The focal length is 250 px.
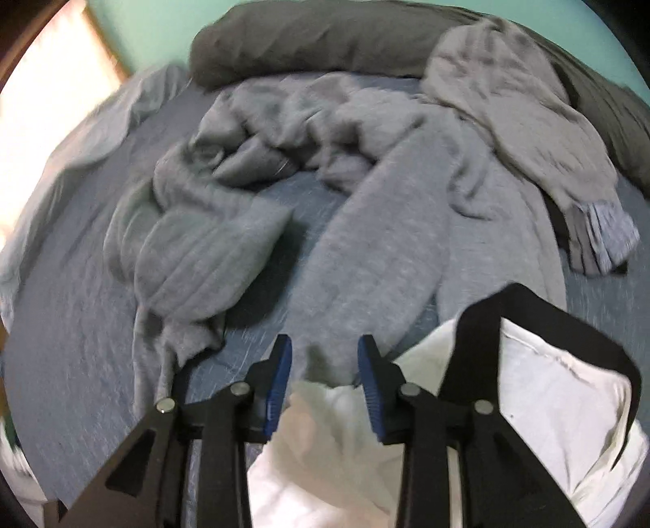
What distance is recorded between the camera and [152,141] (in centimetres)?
43.9

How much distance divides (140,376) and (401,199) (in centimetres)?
25.7

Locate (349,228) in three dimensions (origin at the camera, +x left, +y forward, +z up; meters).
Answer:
(-0.018, 0.172, 0.035)

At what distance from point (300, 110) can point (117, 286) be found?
29.9cm

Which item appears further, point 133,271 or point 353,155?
point 353,155

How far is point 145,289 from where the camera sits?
141 mm

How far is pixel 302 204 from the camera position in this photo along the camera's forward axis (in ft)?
0.767

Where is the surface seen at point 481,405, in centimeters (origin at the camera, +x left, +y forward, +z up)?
(-5.2, 6.3, -4.2)

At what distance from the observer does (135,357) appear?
15.9 centimetres

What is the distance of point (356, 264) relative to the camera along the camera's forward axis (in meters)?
0.170

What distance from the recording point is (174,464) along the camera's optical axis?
0.045 metres

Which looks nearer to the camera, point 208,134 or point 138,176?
point 208,134

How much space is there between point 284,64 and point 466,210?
0.511 m

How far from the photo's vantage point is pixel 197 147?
0.716ft

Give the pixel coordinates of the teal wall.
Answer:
[162, 24]

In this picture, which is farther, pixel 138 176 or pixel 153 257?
pixel 138 176

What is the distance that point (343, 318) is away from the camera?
0.163 m

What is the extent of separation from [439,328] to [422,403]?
0.319ft
